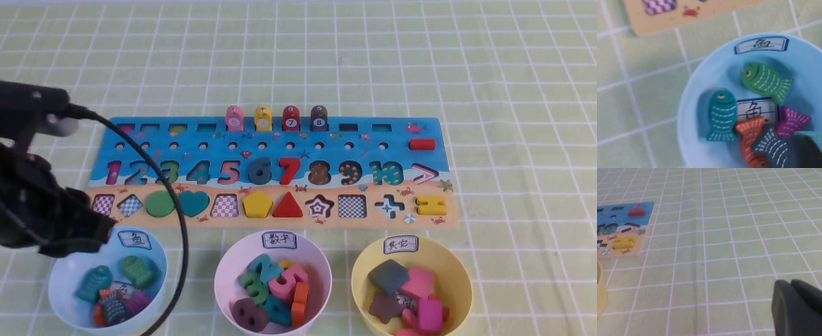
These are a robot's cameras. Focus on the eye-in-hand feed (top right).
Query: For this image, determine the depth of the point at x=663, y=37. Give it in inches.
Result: About 9.2 inches
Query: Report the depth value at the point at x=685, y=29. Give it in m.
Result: About 0.234 meters
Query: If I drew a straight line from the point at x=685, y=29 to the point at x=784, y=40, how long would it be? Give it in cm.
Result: About 7.9 centimeters
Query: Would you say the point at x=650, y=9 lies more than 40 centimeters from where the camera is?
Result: Nope
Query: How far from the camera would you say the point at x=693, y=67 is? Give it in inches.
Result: About 9.1 inches
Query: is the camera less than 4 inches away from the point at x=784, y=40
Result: Nope
